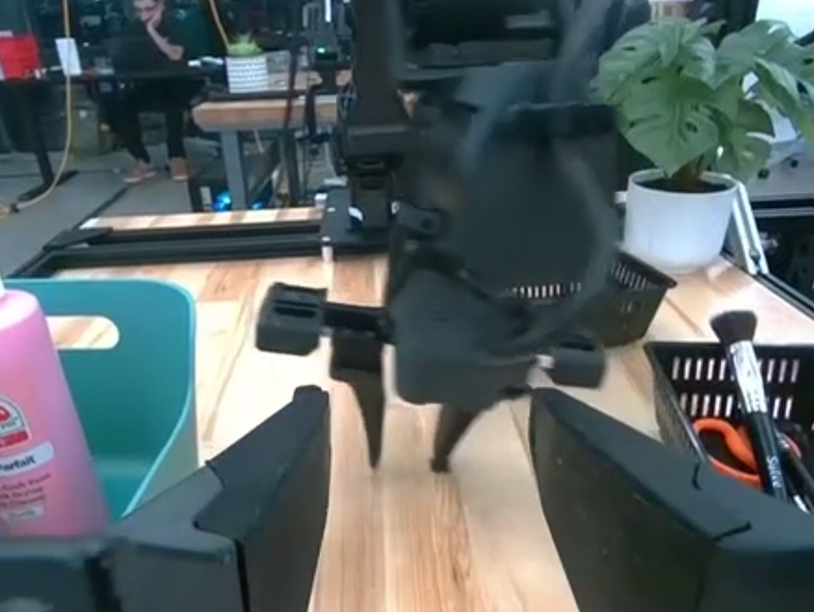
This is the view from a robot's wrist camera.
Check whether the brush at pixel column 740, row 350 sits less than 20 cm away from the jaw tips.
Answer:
No
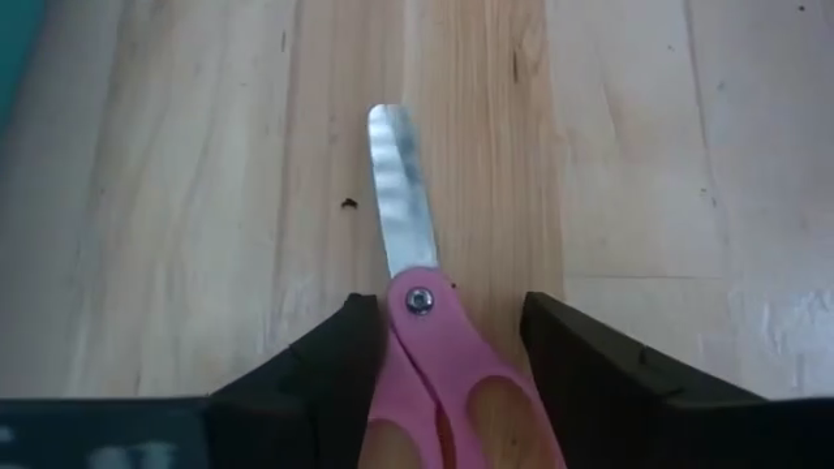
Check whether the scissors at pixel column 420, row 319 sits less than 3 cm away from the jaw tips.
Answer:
Yes
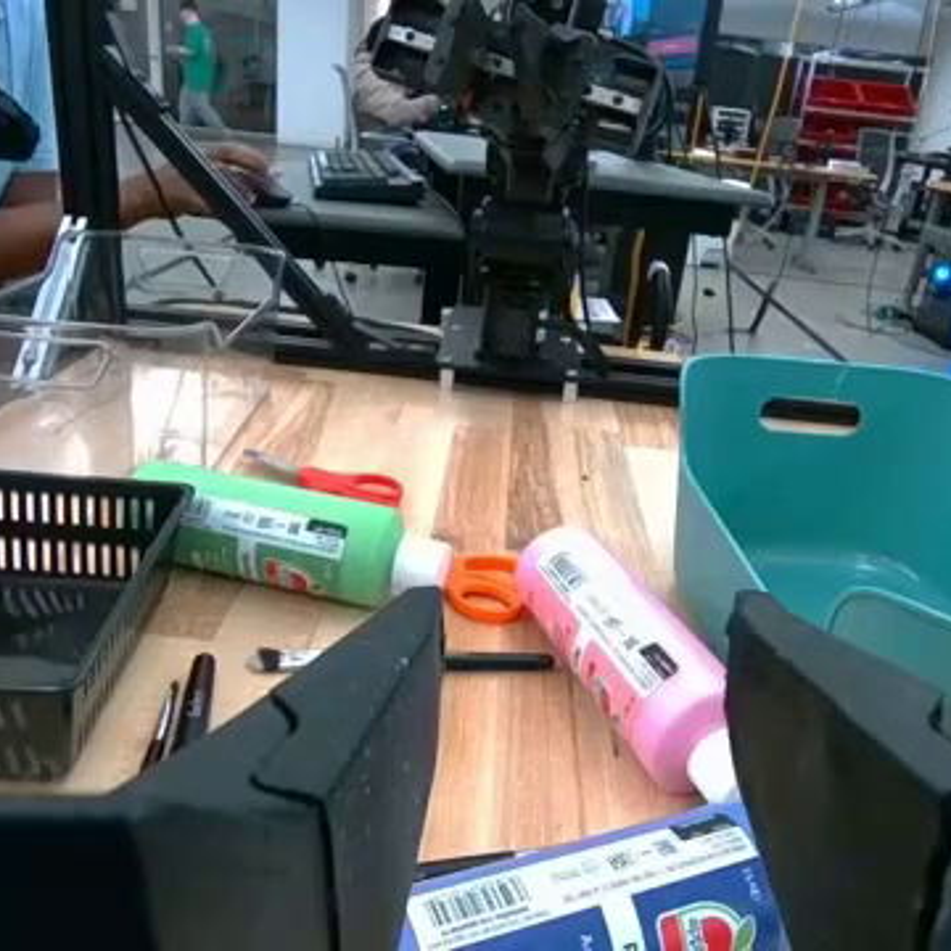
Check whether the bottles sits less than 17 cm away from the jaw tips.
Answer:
No
